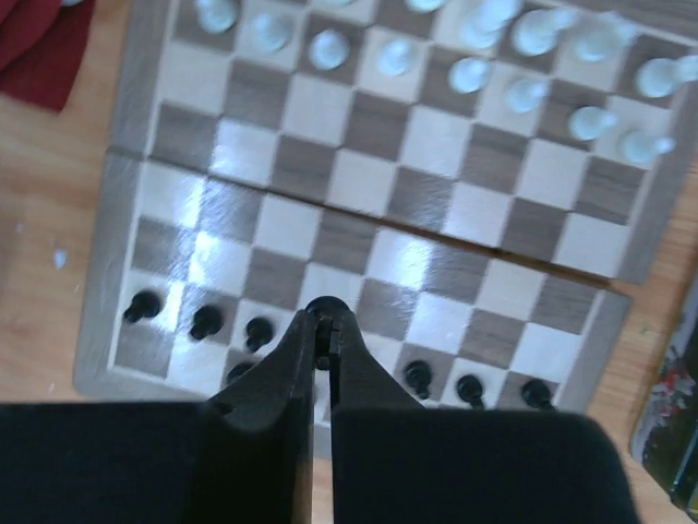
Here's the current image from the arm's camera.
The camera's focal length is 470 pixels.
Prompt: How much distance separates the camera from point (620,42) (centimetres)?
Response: 22.0 cm or so.

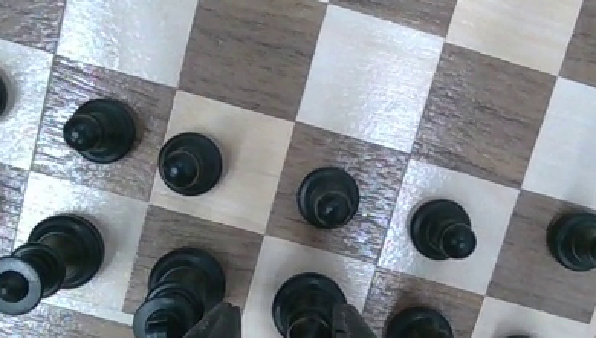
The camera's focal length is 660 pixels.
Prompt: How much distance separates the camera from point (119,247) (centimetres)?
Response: 16.9 cm or so.

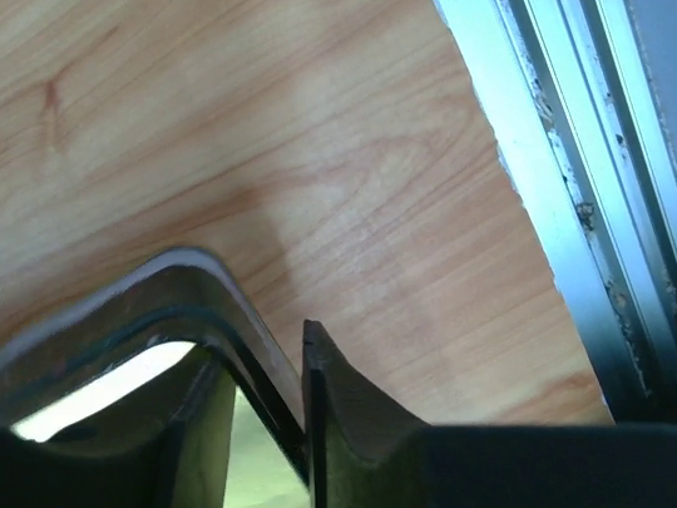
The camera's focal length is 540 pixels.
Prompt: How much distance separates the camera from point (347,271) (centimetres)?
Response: 17.0 cm or so.

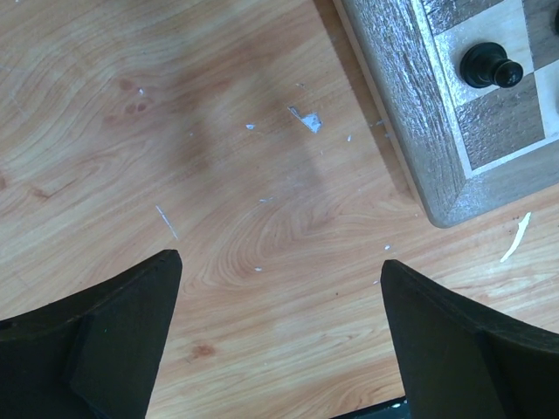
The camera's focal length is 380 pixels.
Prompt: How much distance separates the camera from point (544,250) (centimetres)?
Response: 21.6 cm or so.

